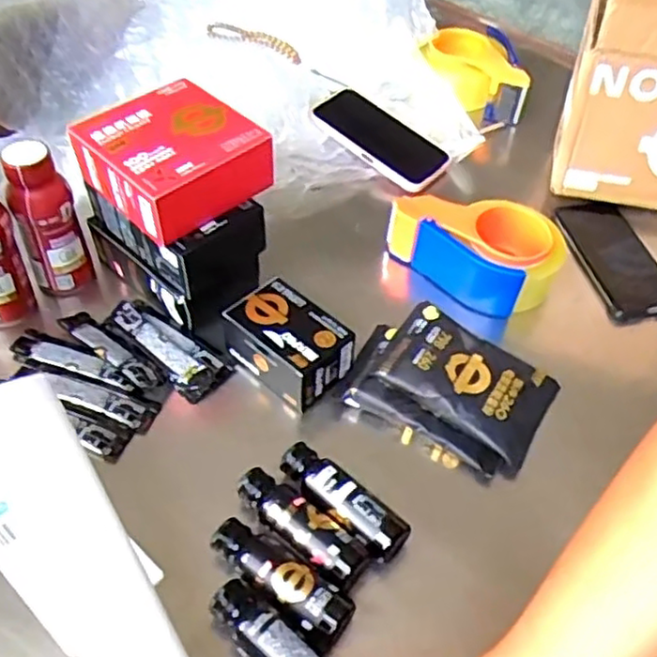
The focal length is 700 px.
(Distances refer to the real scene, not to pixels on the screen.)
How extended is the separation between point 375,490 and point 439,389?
97mm

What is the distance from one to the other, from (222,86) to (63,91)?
0.690 ft

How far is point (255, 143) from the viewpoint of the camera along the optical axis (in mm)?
584

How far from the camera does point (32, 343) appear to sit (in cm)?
64.4

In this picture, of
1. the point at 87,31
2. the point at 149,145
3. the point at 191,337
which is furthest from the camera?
the point at 87,31

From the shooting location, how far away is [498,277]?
0.658 metres

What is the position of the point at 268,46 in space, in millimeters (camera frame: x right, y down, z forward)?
(-76, -361, 890)

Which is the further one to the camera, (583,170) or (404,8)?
(404,8)

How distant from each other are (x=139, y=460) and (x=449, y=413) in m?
0.256

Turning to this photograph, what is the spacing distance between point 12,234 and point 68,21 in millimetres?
458

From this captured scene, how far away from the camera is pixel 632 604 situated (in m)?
0.328

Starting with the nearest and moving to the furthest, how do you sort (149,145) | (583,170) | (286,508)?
(286,508) → (149,145) → (583,170)

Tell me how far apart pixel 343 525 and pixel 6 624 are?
240 mm

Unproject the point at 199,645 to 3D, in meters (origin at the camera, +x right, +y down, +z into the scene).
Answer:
(-0.089, 0.218, 0.478)

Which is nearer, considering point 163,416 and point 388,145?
point 163,416

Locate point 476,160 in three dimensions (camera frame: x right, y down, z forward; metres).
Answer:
(0.192, -0.217, 0.902)

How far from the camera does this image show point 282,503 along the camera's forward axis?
1.653 feet

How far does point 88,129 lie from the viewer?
0.601m

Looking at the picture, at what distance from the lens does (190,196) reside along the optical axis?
56.2cm

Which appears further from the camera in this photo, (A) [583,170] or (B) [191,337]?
(A) [583,170]

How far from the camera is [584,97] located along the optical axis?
708 millimetres

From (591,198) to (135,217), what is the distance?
1.620 feet

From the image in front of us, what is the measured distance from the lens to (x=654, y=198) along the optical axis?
2.502ft
